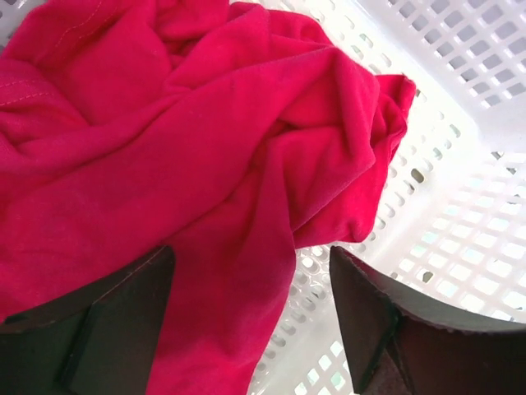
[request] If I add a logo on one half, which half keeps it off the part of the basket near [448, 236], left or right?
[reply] Left
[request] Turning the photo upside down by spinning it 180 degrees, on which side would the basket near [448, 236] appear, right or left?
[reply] Left
